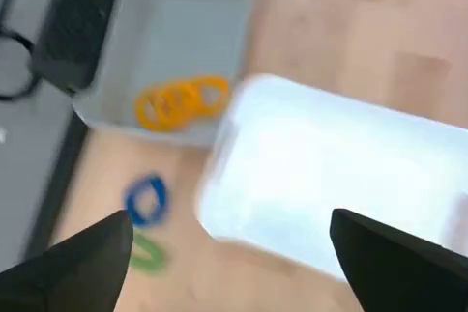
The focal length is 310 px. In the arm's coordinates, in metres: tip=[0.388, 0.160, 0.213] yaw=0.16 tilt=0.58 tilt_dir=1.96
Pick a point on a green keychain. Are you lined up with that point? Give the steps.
Green keychain: at (144, 254)
Going straight down, the gripper lands at: (241, 228)
Gap right in the image ≈ -0.099 m
Gap up in the image ≈ -0.024 m
Image right, in the arm's axes = (cos(yaw), sin(yaw)) = (cos(0.16), sin(0.16)) = (0.987, 0.159)
Image up, in the arm's axes = (-sin(yaw), cos(yaw)) = (-0.159, 0.987)
Move = gap right * image right + gap up * image up = -0.099 * (0.987, 0.159) + (-0.024) * (-0.159, 0.987) = (-0.094, -0.039) m
New position = tip + move = (0.388, 0.160) + (-0.094, -0.039) = (0.294, 0.121) m
Length of the move = sqrt((-0.094)^2 + (-0.039)^2) = 0.102 m
Lined up (within 0.02 m)? 0.102 >= 0.02, so no
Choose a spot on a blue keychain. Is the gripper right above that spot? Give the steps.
Blue keychain: at (146, 200)
Going straight down, the gripper lands at: (241, 228)
Gap right in the image ≈ -0.098 m
Gap up in the image ≈ 0.031 m
Image right, in the arm's axes = (cos(yaw), sin(yaw)) = (cos(0.16), sin(0.16)) = (0.987, 0.159)
Image up, in the arm's axes = (-sin(yaw), cos(yaw)) = (-0.159, 0.987)
Move = gap right * image right + gap up * image up = -0.098 * (0.987, 0.159) + 0.031 * (-0.159, 0.987) = (-0.102, 0.015) m
New position = tip + move = (0.388, 0.160) + (-0.102, 0.015) = (0.286, 0.175) m
Length of the move = sqrt((-0.102)^2 + 0.015^2) = 0.103 m
Lined up (within 0.02 m)? 0.103 >= 0.02, so no
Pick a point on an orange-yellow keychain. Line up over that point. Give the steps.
Orange-yellow keychain: at (180, 99)
Going straight down, the gripper lands at: (241, 228)
Gap right in the image ≈ -0.061 m
Gap up in the image ≈ 0.136 m
Image right, in the arm's axes = (cos(yaw), sin(yaw)) = (cos(0.16), sin(0.16)) = (0.987, 0.159)
Image up, in the arm's axes = (-sin(yaw), cos(yaw)) = (-0.159, 0.987)
Move = gap right * image right + gap up * image up = -0.061 * (0.987, 0.159) + 0.136 * (-0.159, 0.987) = (-0.082, 0.125) m
New position = tip + move = (0.388, 0.160) + (-0.082, 0.125) = (0.306, 0.285) m
Length of the move = sqrt((-0.082)^2 + 0.125^2) = 0.149 m
Lined up already (within 0.02 m)? 0.149 >= 0.02, so no
